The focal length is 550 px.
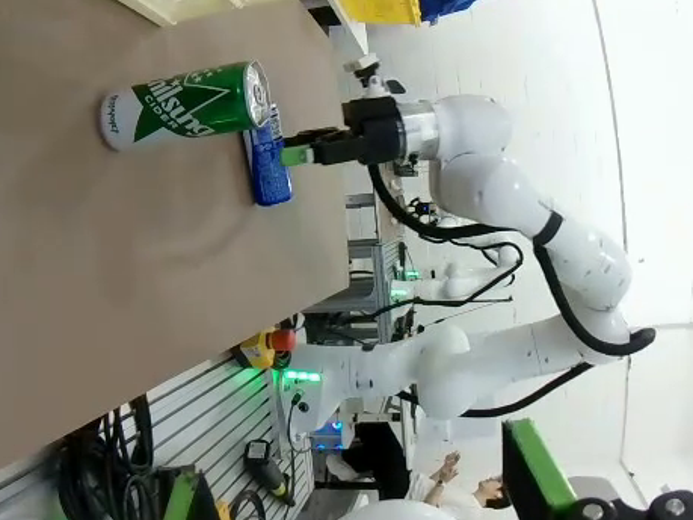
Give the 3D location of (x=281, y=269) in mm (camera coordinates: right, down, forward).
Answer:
(-98, 15, 826)

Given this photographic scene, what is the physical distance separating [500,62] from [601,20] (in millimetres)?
1029

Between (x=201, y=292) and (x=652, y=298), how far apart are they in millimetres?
4416

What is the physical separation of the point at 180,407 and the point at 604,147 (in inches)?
172.95

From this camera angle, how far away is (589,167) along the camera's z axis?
426.5 centimetres

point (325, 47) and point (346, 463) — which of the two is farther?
point (346, 463)

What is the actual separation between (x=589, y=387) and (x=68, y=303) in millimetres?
4576

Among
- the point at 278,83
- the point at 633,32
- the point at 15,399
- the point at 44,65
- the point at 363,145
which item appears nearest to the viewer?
the point at 15,399

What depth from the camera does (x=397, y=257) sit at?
317.8cm

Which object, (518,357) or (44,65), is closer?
(44,65)

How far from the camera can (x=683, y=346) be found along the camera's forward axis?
392.4 cm

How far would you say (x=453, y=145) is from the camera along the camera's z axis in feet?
2.377

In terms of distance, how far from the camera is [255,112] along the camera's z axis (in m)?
0.389

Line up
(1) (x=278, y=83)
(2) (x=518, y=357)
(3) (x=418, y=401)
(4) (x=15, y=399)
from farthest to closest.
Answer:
(3) (x=418, y=401) → (2) (x=518, y=357) → (1) (x=278, y=83) → (4) (x=15, y=399)

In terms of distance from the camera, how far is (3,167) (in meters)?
0.304

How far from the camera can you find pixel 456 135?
2.368ft

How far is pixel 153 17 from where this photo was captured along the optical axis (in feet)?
1.554

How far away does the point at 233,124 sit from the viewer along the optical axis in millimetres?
384

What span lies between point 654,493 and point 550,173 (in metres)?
2.740

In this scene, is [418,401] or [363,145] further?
[418,401]

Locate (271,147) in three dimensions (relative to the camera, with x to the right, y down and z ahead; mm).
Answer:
(-99, -149, 707)

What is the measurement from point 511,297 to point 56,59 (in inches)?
170.24

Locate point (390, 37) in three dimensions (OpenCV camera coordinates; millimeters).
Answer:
(414, -2072, 4792)
